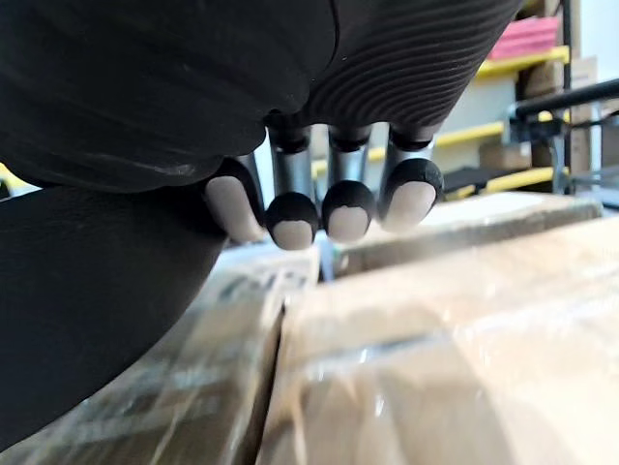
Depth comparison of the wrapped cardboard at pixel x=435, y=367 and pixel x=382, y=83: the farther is the wrapped cardboard at pixel x=435, y=367.
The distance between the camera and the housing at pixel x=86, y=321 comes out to 70 millimetres.
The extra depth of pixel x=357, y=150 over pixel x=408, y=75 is 38 millimetres.
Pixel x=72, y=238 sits 67 millimetres from the camera.
